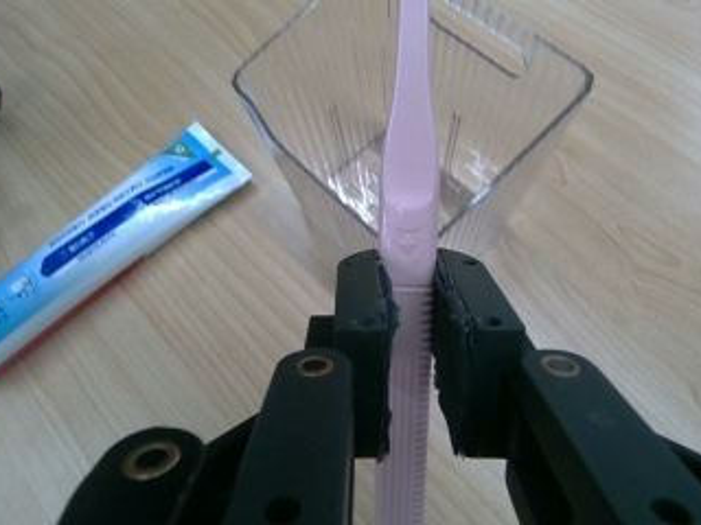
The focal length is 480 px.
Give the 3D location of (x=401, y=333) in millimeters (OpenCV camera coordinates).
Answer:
(10, 14, 95)

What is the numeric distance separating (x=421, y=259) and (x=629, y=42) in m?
0.308

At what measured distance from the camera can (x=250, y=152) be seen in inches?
12.10

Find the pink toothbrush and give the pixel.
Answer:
(410, 143)

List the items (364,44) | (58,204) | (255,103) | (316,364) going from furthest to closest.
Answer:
(58,204) → (364,44) → (255,103) → (316,364)

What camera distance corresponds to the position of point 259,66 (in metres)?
0.197

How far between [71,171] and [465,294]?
0.318 m

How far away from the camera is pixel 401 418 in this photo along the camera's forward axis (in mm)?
98

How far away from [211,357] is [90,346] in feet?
0.235

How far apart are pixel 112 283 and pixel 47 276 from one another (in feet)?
0.113

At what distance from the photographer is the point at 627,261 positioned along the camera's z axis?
25.4 centimetres

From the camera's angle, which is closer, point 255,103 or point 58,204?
point 255,103

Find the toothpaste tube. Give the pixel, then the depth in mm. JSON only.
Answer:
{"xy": [77, 257], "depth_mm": 259}

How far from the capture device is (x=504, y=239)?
0.267 meters

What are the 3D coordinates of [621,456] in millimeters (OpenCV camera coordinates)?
(30, 22, 52)

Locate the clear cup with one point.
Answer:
[515, 132]

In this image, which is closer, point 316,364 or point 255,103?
point 316,364

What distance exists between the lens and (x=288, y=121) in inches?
9.09

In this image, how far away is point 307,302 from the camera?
26.6 cm

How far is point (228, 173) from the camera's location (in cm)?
29.0
